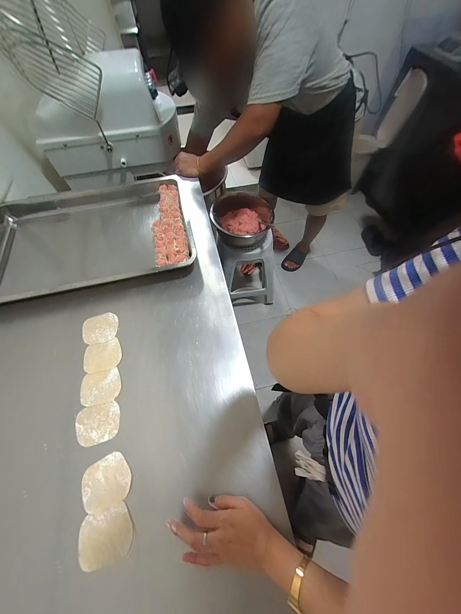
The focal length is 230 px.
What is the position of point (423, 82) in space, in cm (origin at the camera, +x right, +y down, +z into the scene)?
(95.3, -111.4, 112.0)

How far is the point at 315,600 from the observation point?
27.8 centimetres

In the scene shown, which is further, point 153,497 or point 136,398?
point 136,398

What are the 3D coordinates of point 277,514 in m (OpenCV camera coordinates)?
(0.077, 0.343, 0.373)

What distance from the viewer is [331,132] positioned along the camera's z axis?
1.023m

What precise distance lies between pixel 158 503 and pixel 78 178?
1.186 metres

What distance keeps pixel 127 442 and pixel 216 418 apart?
177 mm

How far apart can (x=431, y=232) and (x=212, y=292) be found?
1696 millimetres

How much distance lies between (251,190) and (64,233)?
151.6 cm

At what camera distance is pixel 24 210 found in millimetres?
746

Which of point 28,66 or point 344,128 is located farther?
point 344,128

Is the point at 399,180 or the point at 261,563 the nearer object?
the point at 261,563

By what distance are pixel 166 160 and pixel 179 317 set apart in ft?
2.728

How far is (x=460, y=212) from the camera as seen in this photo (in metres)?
1.293

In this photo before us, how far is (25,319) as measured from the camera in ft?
1.989

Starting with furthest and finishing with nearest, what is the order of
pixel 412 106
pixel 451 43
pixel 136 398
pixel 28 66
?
pixel 412 106
pixel 451 43
pixel 28 66
pixel 136 398

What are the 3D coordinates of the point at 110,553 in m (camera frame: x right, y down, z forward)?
(-0.193, 0.396, 0.363)

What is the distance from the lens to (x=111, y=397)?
0.479 m

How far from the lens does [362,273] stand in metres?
1.580

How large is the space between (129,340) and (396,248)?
187.5cm

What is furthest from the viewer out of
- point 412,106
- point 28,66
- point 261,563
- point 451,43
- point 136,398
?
point 412,106

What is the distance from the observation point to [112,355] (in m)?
0.520

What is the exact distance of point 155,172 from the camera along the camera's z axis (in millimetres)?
1049
